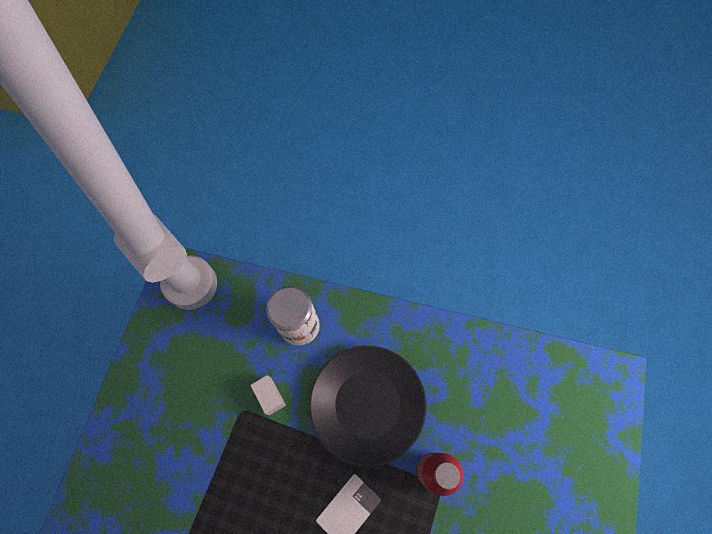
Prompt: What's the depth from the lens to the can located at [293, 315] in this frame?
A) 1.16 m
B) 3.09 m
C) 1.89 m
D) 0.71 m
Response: D

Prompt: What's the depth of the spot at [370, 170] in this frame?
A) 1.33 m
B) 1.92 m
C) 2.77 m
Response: B

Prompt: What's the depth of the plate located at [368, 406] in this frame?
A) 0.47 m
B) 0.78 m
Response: B

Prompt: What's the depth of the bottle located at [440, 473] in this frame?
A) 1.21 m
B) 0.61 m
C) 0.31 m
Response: B

